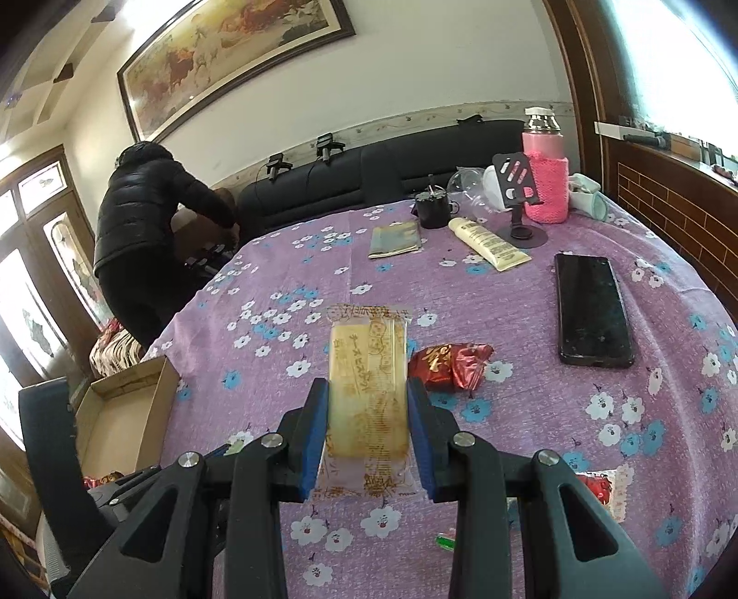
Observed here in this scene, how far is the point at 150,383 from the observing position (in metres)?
0.313

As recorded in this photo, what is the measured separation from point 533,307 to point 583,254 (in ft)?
0.448

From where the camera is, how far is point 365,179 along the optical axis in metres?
1.336

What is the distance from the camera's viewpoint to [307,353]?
0.298m

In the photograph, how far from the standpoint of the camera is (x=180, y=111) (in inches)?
51.98

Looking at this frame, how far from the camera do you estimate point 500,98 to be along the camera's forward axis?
1.134 meters

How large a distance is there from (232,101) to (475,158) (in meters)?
1.561

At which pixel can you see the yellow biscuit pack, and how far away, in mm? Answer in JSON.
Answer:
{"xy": [369, 387], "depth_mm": 116}

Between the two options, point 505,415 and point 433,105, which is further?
point 433,105

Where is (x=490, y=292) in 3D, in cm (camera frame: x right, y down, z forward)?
(13.3, -2.0, 29.0)

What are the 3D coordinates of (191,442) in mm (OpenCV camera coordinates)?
(-184, 137, 230)

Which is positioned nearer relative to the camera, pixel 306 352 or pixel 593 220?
pixel 306 352

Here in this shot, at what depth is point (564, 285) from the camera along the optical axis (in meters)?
0.245

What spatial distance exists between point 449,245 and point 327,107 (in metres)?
1.490

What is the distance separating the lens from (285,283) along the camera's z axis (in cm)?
44.8

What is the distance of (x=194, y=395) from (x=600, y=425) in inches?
16.00

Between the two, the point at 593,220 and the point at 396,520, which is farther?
the point at 593,220

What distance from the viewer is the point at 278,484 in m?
0.062
